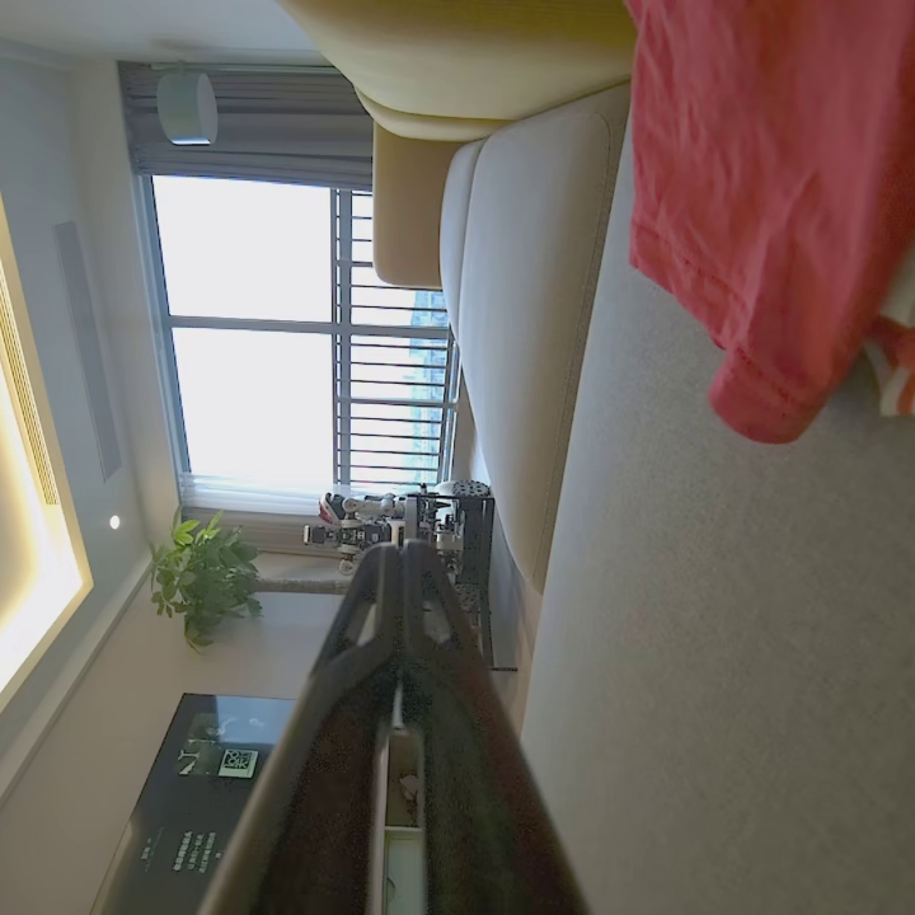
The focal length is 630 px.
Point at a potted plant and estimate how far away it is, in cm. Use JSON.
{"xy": [203, 577], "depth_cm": 380.2}
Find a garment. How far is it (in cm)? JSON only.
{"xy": [786, 191], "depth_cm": 14.6}
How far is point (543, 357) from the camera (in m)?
0.663
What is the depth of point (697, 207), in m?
0.181
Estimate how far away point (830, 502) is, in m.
0.162
